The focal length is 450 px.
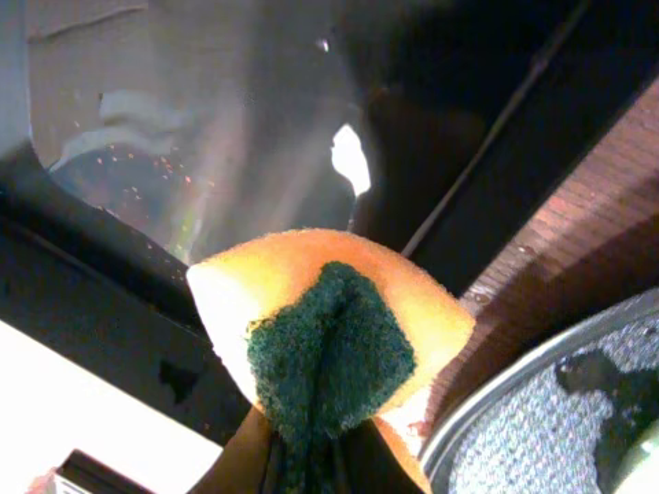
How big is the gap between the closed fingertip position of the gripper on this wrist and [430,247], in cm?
6.1

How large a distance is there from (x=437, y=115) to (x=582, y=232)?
5.0 centimetres

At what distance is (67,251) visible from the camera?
7.32 inches

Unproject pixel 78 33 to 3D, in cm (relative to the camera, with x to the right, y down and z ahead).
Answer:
(-7.7, -6.6, 13.2)

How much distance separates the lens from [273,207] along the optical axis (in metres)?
0.146

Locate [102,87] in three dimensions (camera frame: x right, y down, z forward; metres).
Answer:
(-0.074, -0.052, 0.140)

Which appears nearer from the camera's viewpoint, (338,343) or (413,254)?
(338,343)

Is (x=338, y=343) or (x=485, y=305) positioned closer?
(x=338, y=343)

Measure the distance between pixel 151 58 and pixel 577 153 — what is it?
0.115 m

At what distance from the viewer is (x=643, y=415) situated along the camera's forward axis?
140mm

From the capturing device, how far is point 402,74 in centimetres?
11.1

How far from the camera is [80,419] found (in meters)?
0.305

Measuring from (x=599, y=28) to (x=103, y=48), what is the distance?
13.0 centimetres

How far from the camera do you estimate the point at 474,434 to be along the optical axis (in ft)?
0.563

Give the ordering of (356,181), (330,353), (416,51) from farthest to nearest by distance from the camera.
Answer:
1. (356,181)
2. (416,51)
3. (330,353)

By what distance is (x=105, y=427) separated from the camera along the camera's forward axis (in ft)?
0.978

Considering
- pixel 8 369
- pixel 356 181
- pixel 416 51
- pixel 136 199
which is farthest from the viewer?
pixel 8 369

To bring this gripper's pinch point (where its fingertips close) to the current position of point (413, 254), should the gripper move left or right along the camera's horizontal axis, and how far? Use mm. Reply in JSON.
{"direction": "right", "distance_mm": 32}

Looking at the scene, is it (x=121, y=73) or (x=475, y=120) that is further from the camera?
(x=121, y=73)

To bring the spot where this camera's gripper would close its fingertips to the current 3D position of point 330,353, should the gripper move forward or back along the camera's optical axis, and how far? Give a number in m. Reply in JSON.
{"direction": "back", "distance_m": 0.022}

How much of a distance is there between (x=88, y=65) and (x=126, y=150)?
0.029m

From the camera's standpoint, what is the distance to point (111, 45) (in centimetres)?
13.1

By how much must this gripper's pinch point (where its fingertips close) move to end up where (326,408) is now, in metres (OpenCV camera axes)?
(0.006, -0.009, -0.026)

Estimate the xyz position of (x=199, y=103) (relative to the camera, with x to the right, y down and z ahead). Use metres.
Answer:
(-0.039, -0.043, 0.133)

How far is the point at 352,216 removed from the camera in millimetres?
139

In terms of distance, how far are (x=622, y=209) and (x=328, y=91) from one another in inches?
3.15
